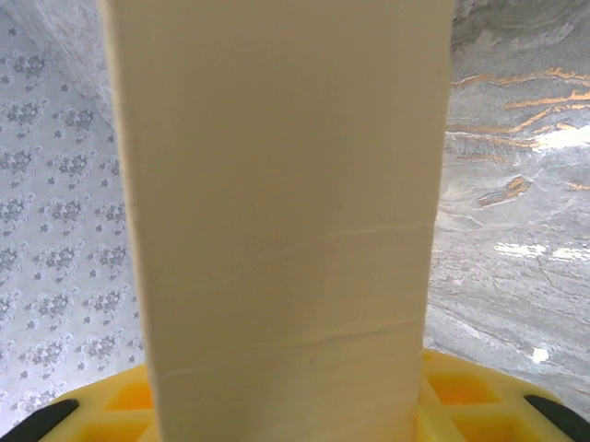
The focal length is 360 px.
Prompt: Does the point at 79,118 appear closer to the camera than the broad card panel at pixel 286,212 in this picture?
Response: No

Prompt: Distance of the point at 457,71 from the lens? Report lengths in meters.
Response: ~0.110 meters

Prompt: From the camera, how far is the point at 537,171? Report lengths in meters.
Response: ~0.114 meters

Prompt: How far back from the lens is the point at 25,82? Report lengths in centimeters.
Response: ~63.4 centimeters

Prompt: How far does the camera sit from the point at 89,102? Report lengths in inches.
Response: ~26.6 inches

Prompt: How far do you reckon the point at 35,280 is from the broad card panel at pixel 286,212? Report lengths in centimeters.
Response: ~75.4 centimeters

